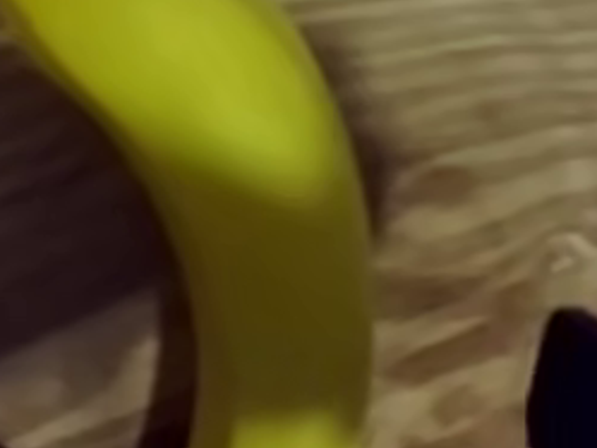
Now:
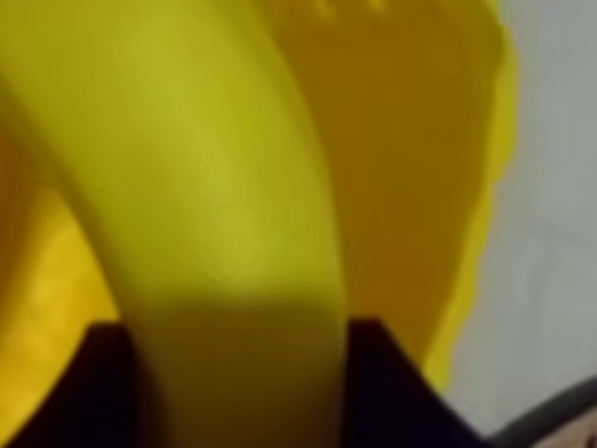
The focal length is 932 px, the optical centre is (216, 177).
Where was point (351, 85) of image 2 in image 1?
out of view
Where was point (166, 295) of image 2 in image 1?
moved
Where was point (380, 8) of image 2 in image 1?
out of view
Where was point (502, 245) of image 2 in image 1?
out of view
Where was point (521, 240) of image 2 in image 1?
out of view
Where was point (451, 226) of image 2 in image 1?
out of view
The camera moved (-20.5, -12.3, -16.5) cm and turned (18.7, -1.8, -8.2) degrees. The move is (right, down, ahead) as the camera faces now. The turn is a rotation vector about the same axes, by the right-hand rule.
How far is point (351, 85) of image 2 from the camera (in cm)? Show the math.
In image 1: out of view, so can't triangulate
Estimated depth ≈ 23.2 cm
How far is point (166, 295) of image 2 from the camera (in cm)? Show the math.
In image 1: it moved, so can't triangulate
Estimated depth ≈ 11.3 cm
